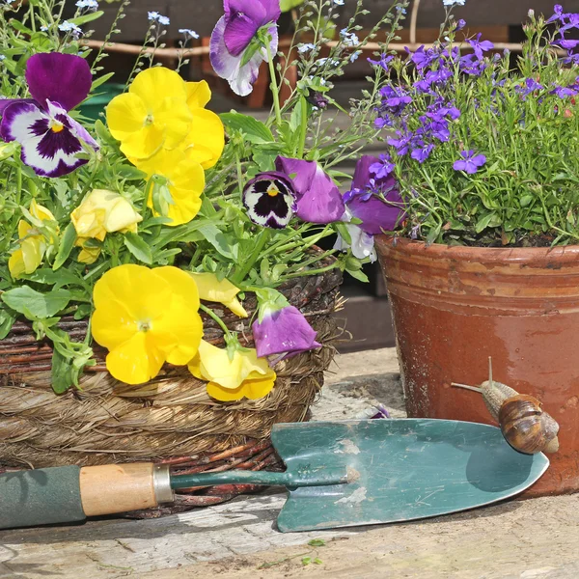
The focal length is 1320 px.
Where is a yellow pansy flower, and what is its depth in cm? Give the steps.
Location: (146, 319)
Edges: (136, 383), (152, 269)
Apparent span = √((152 − 136)² + (383 − 269)²) = 115 px
Real span ≈ 6.5 cm
Depth = focal length × real span ÷ apparent span = 1320 × 6.5 ÷ 115 = 74.6 cm
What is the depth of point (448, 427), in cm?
83.1
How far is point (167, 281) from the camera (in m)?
0.742
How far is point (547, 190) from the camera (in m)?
0.800
